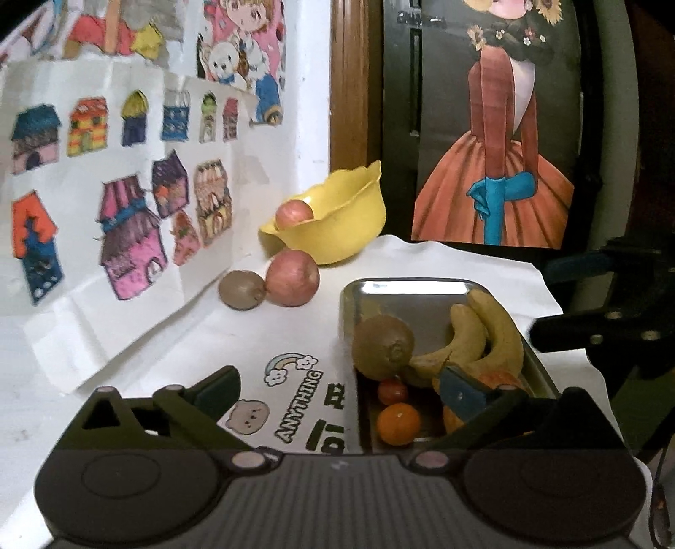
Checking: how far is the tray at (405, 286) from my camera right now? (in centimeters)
43.8 cm.

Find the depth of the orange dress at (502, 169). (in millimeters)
806 mm.

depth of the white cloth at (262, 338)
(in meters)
0.338 m.

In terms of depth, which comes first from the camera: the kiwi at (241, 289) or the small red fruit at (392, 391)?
The small red fruit.

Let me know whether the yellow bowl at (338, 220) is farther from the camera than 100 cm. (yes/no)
No.

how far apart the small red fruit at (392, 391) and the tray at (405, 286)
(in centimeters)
21.7 cm.

